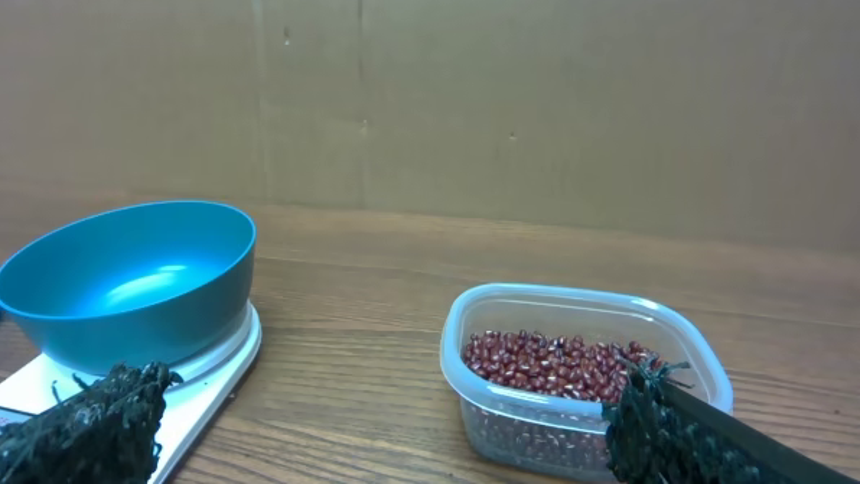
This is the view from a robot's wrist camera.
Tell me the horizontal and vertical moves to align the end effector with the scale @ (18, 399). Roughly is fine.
That's 25 cm to the left and 17 cm down.
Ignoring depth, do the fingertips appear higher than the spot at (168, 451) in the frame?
Yes.
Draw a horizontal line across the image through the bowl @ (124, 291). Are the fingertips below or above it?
In the image, the fingertips are below the bowl @ (124, 291).
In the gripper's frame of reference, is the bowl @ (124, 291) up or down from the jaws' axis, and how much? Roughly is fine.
The up/down move of the end effector in its own frame that lines it up with the bowl @ (124, 291) is 15 cm down.
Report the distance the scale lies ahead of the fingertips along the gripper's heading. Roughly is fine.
About 16 cm along the axis.
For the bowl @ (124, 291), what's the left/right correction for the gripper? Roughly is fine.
Should be 23 cm to the left.
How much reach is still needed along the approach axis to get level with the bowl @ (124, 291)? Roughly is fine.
Around 26 cm to go.
